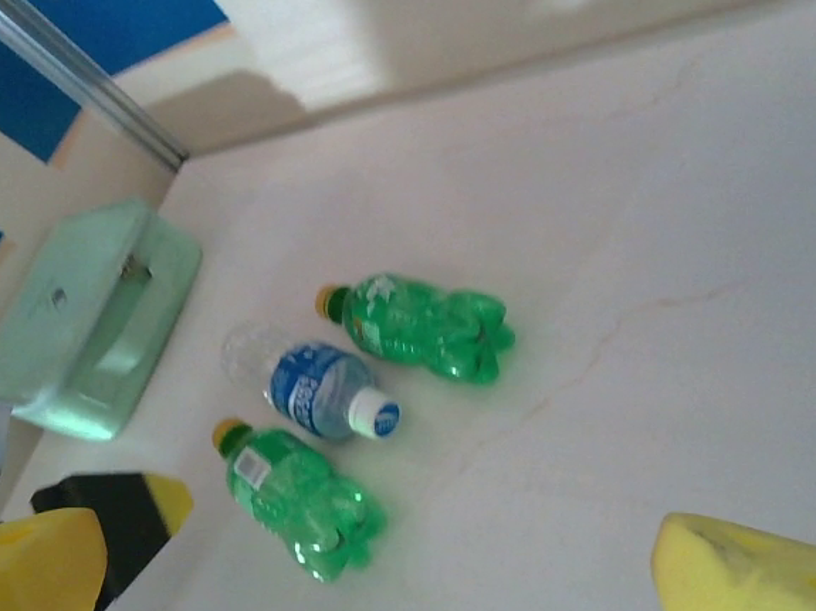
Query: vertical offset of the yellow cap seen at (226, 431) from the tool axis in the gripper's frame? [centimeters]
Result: 18.6 centimeters down.
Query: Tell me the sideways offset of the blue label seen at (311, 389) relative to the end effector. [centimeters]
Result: 4.4 centimeters to the left.
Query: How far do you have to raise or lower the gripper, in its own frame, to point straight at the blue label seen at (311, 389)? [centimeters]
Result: 12.6 centimeters down.
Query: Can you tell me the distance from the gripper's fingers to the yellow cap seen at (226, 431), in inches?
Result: 14.2 inches.
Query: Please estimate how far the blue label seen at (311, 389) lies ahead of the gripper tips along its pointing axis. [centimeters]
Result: 25.2 centimeters.
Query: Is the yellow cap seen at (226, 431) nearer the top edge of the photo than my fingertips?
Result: Yes.
